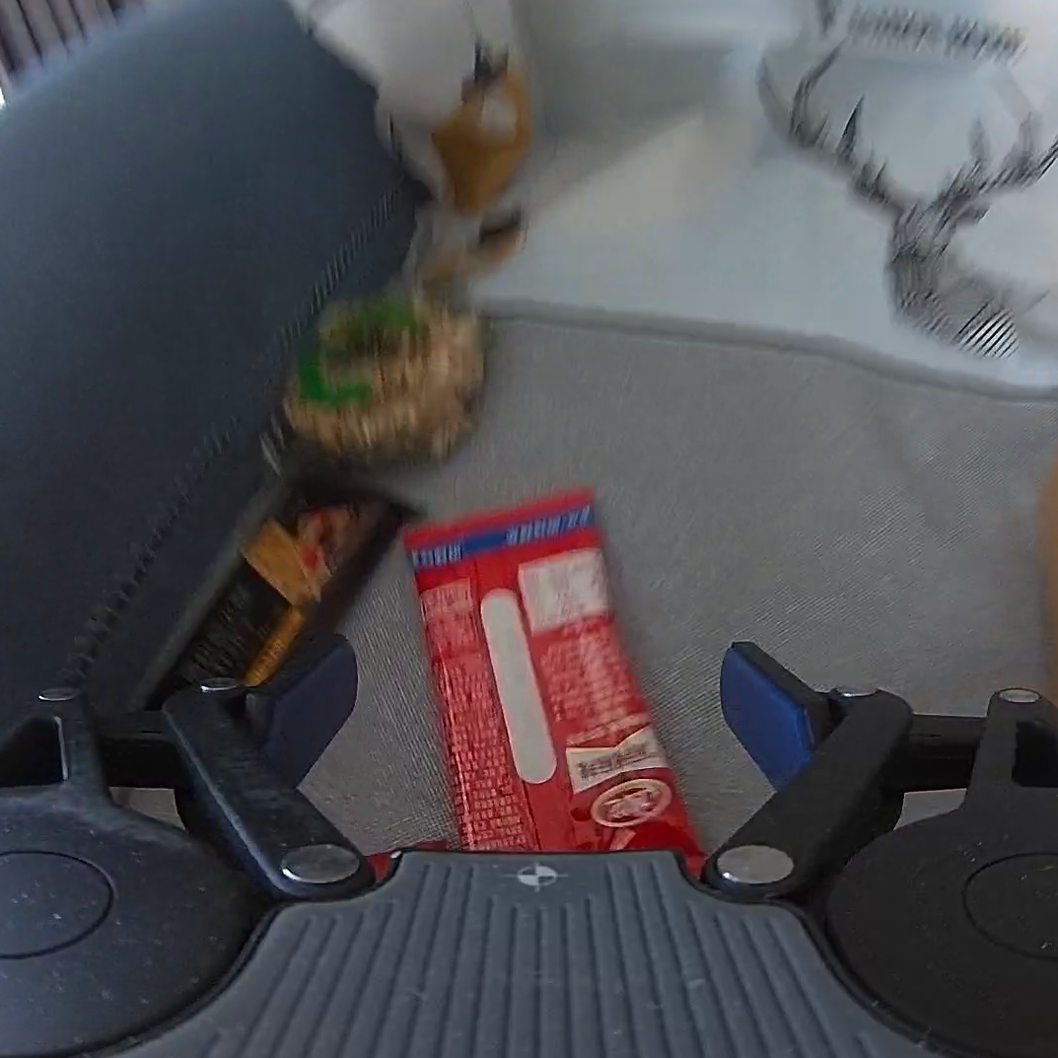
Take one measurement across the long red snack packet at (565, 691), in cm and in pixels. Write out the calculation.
Physical size ≈ 5.7 cm
Edges: (441, 722), (634, 675)
Apparent size = √((634 − 441)² + (722 − 675)²) = 199 px
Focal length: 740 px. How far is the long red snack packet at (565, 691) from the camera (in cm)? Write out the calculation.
Depth = focal length × physical size ÷ apparent size = 740 × 5.7 ÷ 199 = 21.2 cm
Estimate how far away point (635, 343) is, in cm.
29.5
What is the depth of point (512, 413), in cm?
28.1
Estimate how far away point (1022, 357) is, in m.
0.264
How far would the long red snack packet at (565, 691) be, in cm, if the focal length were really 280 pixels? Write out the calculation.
Depth = focal length × physical size ÷ apparent size = 280 × 5.7 ÷ 199 = 8.0 cm
